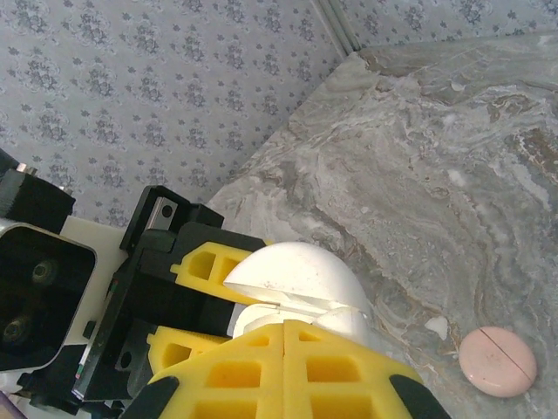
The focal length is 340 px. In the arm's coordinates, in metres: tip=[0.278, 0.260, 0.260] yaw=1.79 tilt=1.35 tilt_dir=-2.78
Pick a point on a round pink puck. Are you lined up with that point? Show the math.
Round pink puck: at (497, 360)
Where the gripper would land if it went straight down: below the picture
Error right in the picture ≈ 0.047 m
Error up in the picture ≈ 0.069 m
Picture right, in the arm's axes = (cos(yaw), sin(yaw)) = (cos(1.79), sin(1.79)) = (-0.217, 0.976)
Picture up, in the arm's axes = (-sin(yaw), cos(yaw)) = (-0.976, -0.217)
Move = error right × picture right + error up × picture up = 0.047 × (-0.217, 0.976) + 0.069 × (-0.976, -0.217) = (-0.078, 0.031) m
Target = tip + move = (0.278, 0.260) + (-0.078, 0.031) = (0.200, 0.291) m
Distance to move = √((-0.078)² + 0.031²) = 0.084 m
Lined up (within 0.02 m)? 0.084 ≥ 0.02, so no
